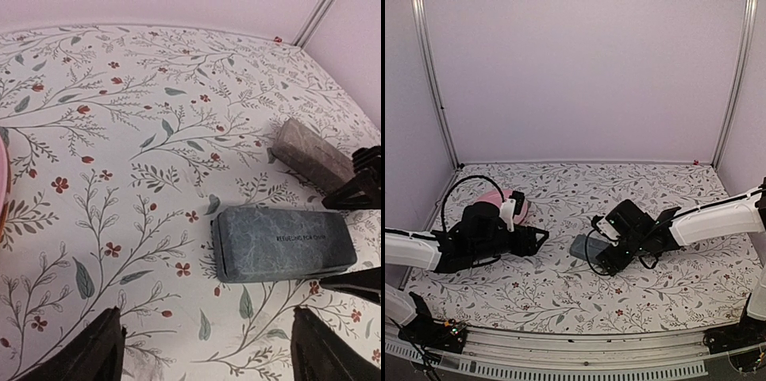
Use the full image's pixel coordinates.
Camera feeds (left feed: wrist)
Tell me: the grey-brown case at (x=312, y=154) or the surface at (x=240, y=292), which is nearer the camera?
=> The surface at (x=240, y=292) is in front.
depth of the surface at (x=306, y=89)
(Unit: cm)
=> Approximately 52.0 centimetres.
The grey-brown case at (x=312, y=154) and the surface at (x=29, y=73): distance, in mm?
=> Looks like 390 millimetres.
